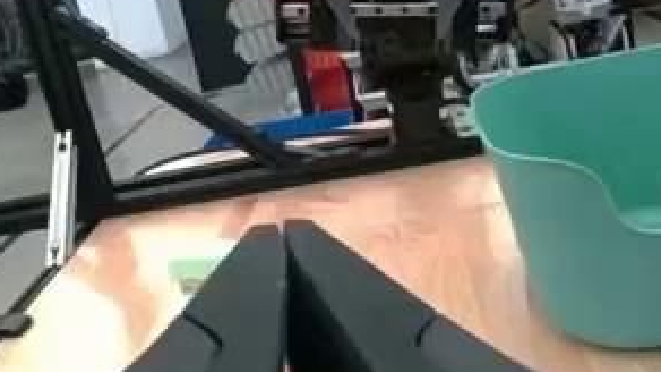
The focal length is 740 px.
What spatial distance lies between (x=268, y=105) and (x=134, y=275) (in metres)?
2.620

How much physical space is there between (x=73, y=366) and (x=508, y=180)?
12.79 inches

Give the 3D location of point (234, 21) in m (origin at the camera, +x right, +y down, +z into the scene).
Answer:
(-0.389, -0.659, 2.890)

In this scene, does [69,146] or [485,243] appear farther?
[69,146]

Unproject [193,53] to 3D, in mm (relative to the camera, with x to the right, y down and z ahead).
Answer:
(-914, -879, 4763)

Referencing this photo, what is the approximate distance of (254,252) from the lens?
0.093 meters

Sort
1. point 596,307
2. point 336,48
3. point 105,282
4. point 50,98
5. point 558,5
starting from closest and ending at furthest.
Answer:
1. point 596,307
2. point 336,48
3. point 105,282
4. point 50,98
5. point 558,5

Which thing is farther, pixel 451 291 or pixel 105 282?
pixel 105 282

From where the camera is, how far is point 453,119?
0.773m

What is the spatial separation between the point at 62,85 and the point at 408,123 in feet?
1.195

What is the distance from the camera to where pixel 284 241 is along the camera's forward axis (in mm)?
97

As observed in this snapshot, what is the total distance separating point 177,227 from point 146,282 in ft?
0.361

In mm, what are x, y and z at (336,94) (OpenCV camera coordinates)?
(12, -353, 2838)

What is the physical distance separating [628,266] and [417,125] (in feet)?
1.276

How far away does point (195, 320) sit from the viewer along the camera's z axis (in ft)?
0.240

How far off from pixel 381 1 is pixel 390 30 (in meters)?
0.031

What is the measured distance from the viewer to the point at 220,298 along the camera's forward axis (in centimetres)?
7.9

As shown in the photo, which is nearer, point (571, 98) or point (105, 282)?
point (571, 98)

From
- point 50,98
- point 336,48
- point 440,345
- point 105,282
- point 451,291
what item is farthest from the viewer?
point 50,98

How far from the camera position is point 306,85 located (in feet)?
9.245

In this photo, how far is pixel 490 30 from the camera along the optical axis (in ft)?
1.960

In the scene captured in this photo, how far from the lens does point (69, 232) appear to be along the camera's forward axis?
725 millimetres

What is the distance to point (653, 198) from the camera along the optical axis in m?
0.555
